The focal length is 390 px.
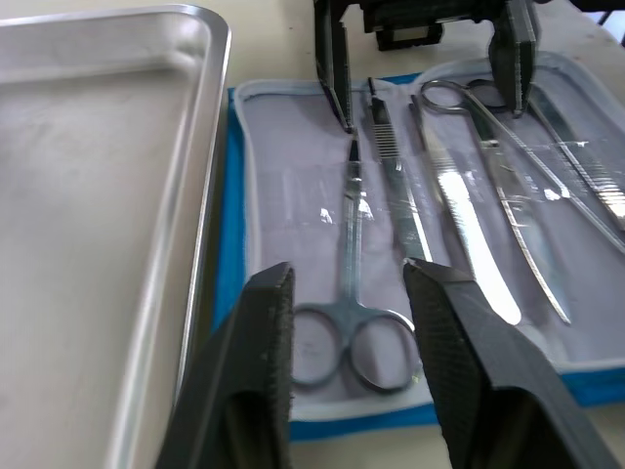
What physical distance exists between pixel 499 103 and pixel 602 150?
50 mm

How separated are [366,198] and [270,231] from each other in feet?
0.136

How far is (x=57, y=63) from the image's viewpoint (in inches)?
9.24

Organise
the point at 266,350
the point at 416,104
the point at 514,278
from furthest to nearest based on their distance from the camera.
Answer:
1. the point at 416,104
2. the point at 514,278
3. the point at 266,350

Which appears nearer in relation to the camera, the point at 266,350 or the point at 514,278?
the point at 266,350

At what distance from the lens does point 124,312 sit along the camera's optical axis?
0.143 m

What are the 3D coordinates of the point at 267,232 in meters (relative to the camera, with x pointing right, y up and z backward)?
(-0.019, 0.001, -0.153)

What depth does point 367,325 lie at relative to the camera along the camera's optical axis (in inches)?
4.92

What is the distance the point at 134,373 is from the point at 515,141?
181 mm

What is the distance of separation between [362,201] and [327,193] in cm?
1.6

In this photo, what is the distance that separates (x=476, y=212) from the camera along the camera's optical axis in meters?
0.151

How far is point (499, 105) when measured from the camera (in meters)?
0.187

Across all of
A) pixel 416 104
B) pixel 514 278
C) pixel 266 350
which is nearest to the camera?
pixel 266 350

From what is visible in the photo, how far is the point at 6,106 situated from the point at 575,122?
1.033 feet

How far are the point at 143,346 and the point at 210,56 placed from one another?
0.146 meters

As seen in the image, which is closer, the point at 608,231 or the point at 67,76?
the point at 608,231

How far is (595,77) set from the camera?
0.635 feet

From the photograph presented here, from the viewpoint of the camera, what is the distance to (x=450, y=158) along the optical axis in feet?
0.555

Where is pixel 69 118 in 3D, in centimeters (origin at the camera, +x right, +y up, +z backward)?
(-14.0, 6.6, -21.8)

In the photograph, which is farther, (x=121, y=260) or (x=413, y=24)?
(x=413, y=24)

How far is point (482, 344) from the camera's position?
63mm

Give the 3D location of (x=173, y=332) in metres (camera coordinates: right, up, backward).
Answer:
(-0.044, -0.031, -0.121)

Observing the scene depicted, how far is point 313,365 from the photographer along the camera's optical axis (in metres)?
0.120
